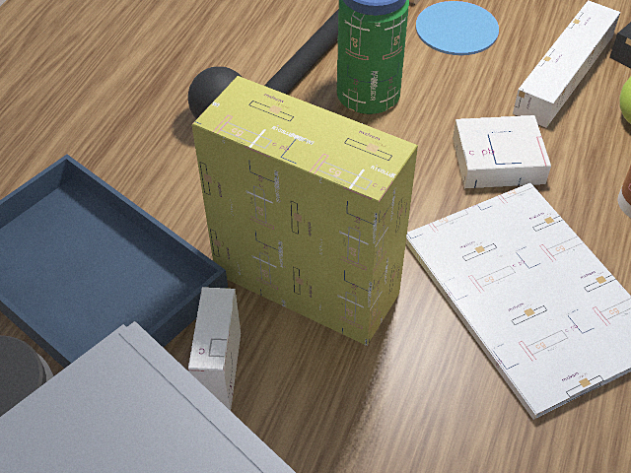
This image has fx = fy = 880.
So which is further, the spot at (35,42) or the box at (501,152)? Use a full sentence.
=> Between the box at (501,152) and the spot at (35,42), the one that lies farther from the camera is the spot at (35,42).
Depth of the tray at (93,264) from the viewer, in mm? Tell me briefly.
=> The depth of the tray at (93,264) is 829 millimetres.
How much distance separates the camera from the book at (530,297), in mm? Use a full sentence.
=> From the viewpoint of this photo, the book at (530,297) is 795 millimetres away.
Which is closer to the camera if you compare the spot at (36,371) and the spot at (595,365)? Use a full sentence.
=> Of the spot at (595,365) and the spot at (36,371), the one nearer the lens is the spot at (36,371).
how far is the book at (530,297) from the box at (501,152) in real life
(in mm) Use a full sentence.
=> The actual distance between the box at (501,152) and the book at (530,297) is close to 166 millimetres.
How much extra depth does the spot at (81,183) have over the spot at (609,408), in mm? Use a full sentence.
=> Measured from the camera, the spot at (81,183) sits behind the spot at (609,408) by 157 millimetres.
